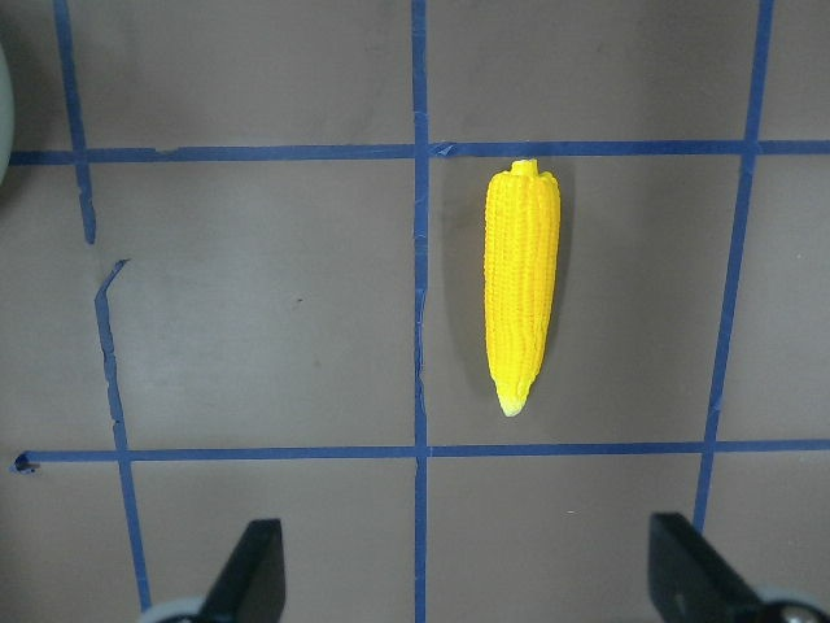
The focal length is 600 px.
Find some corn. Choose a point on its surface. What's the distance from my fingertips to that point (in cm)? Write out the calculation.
Where the fingertips would meet: at (462, 530), depth ≈ 16.0 cm
Corn: at (523, 214), depth ≈ 39.7 cm
Ahead = object depth - fingertip depth = 39.7 - 16.0 = 23.7 cm
Right of the fingertips ≈ 5.8 cm
Down from the fingertips ≈ -12.3 cm
Straight-line distance = √(ahead² + right² + down²) = √(23.7² + 5.8² + (-12.3)²) = 27.3 cm
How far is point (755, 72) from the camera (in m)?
0.416
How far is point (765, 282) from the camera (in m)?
0.456
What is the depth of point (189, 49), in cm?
40.9
